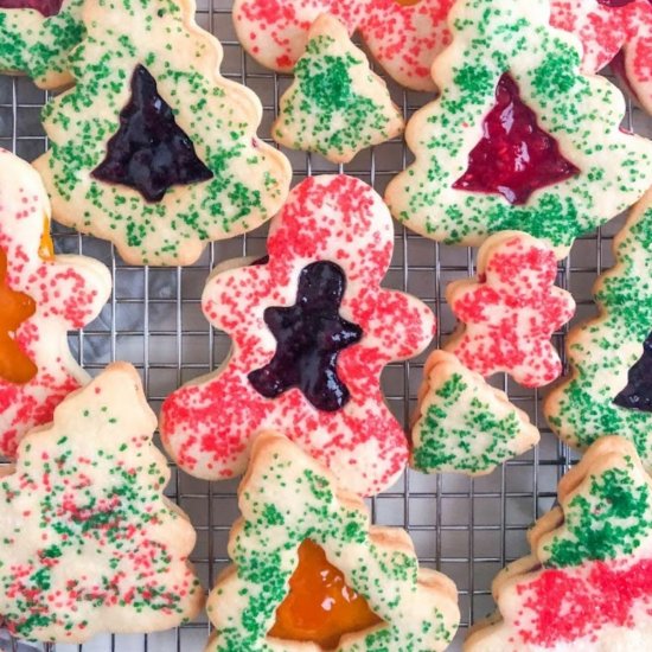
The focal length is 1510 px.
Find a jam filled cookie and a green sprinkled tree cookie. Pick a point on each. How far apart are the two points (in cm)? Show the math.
Jam filled cookie: pixel (306, 345), depth: about 39.1 cm
Green sprinkled tree cookie: pixel (336, 98), depth: about 38.4 cm
Gap across the image: about 6.3 cm
Depth gap = 39.1 - 38.4 = 0.7 cm
Total distance = sqrt(gap across the image^2 + depth gap^2) = sqrt(6.3^2 + 0.7^2) = 6.3 cm
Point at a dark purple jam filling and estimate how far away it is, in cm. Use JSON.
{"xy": [309, 340], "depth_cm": 39.1}
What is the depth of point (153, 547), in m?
0.389
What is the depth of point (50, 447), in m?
0.382
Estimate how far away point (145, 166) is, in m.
0.388
